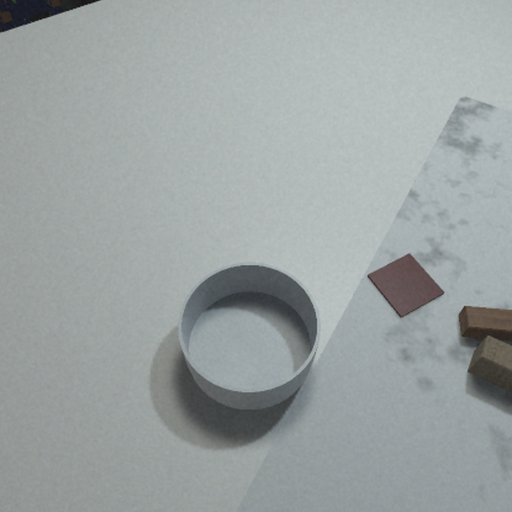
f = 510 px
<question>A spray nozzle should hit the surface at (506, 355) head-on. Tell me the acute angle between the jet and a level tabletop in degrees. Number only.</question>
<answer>90</answer>
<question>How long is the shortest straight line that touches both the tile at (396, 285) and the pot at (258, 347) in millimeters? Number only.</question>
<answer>71</answer>
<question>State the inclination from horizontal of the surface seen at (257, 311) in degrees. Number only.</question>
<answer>0</answer>
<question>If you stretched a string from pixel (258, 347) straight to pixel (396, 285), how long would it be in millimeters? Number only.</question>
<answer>134</answer>
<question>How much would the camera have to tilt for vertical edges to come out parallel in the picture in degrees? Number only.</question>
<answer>56</answer>
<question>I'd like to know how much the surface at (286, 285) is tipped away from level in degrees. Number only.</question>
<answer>89</answer>
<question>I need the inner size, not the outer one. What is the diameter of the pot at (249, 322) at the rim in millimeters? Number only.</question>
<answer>101</answer>
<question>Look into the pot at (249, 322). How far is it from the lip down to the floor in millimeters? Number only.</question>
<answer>41</answer>
